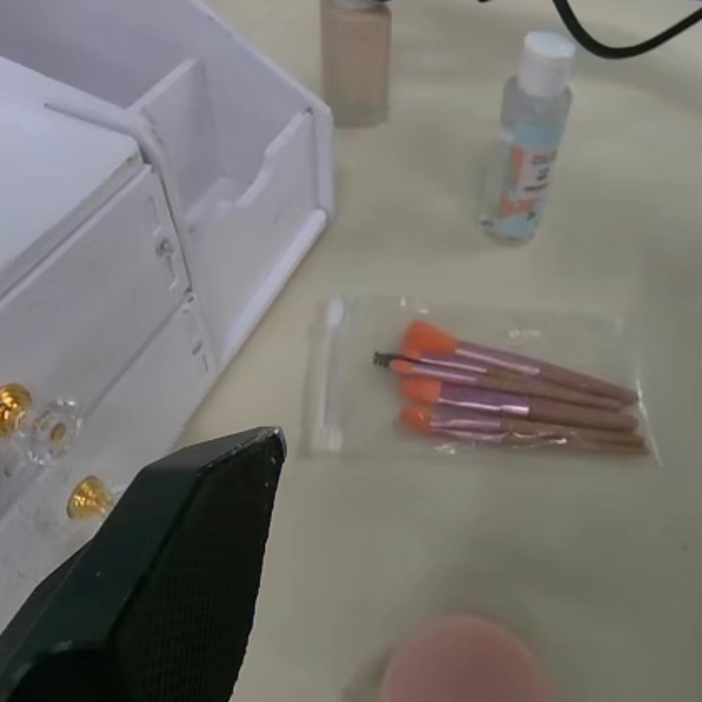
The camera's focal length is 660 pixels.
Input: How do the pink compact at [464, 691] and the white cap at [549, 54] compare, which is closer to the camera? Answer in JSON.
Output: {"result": "pink compact"}
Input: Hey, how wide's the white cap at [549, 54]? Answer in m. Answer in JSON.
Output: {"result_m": 0.02}
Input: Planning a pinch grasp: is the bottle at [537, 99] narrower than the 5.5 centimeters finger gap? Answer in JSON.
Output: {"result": true}
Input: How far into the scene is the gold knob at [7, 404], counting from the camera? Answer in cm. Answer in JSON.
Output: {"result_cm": 16}
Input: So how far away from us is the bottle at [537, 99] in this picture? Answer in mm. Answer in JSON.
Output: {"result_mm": 294}
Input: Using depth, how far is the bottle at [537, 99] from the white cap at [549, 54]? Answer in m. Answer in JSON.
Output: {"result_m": 0.02}
